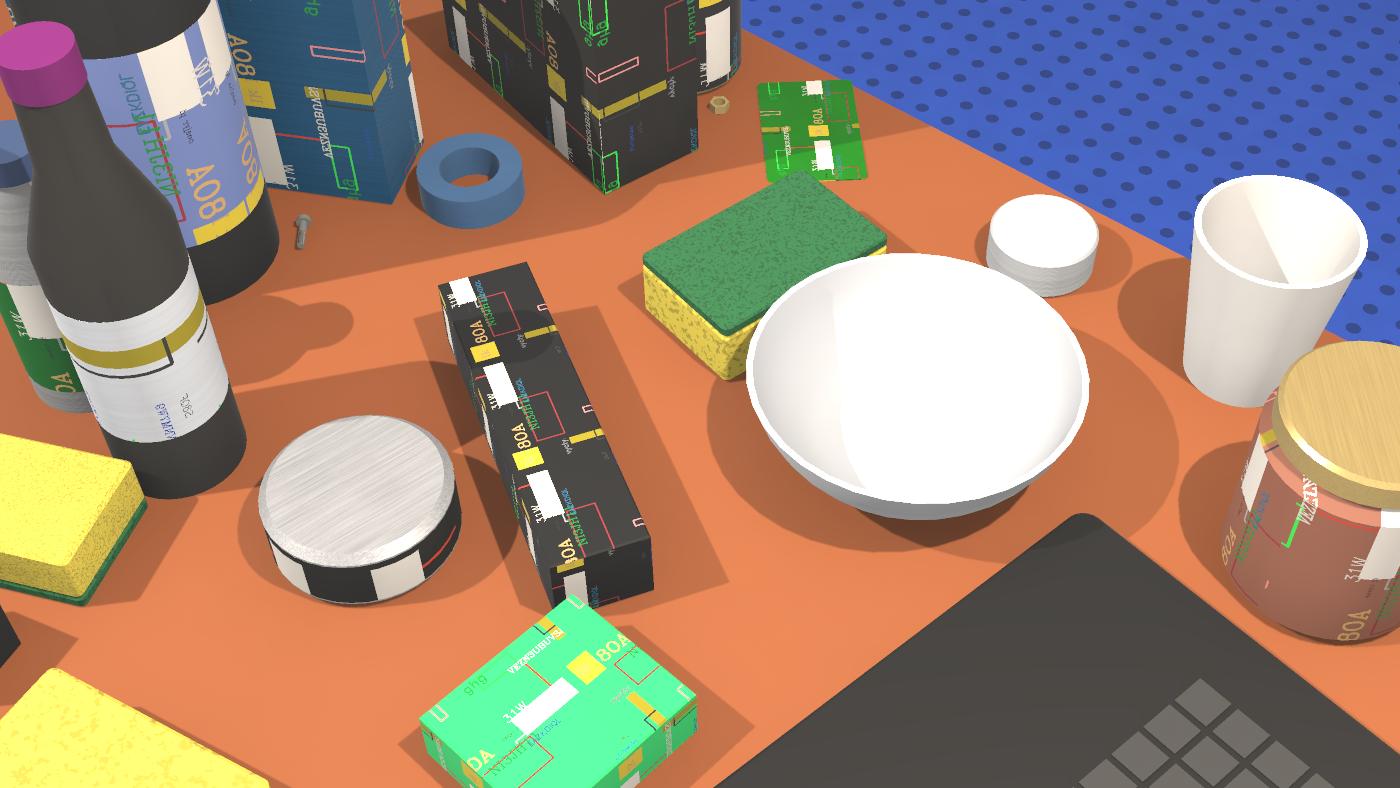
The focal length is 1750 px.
[INFO] camera-nearest of the card located at [811, 130] and the point at [747, 517]: the point at [747, 517]
[INFO] the point at [1191, 7] compared to the cylinder located at [1043, 244], nearer: the cylinder located at [1043, 244]
[INFO] nearer item, the point at [1112, 206] vs the box located at [546, 440]: the box located at [546, 440]
[INFO] the bolt located at [303, 226] camera depth: 0.912 meters
[INFO] distance from camera to the point at [1129, 629]: 0.726 meters
[INFO] the point at [738, 262] depth estimate: 0.842 meters
